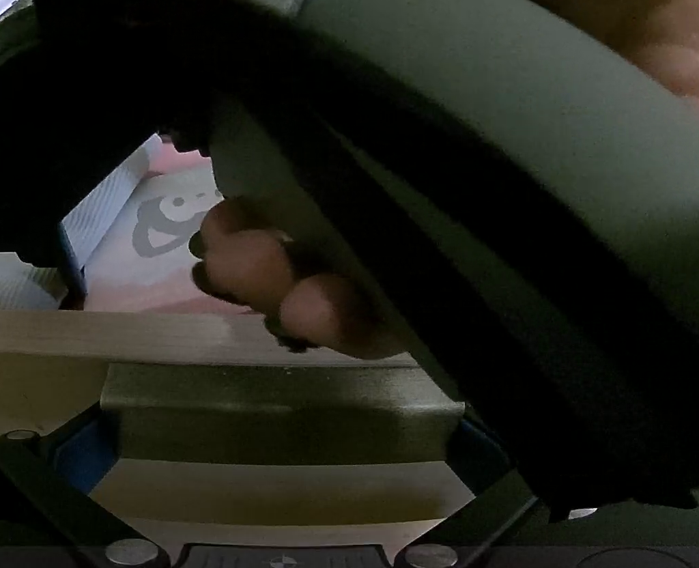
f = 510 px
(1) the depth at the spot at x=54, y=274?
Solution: 17.6 centimeters from the camera.
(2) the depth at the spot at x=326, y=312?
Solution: 7.2 centimeters from the camera.
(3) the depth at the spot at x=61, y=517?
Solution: 6.3 centimeters from the camera.
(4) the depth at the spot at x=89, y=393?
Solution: 12.2 centimeters from the camera.
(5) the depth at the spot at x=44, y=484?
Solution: 7.1 centimeters from the camera.
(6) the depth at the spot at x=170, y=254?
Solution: 19.8 centimeters from the camera.
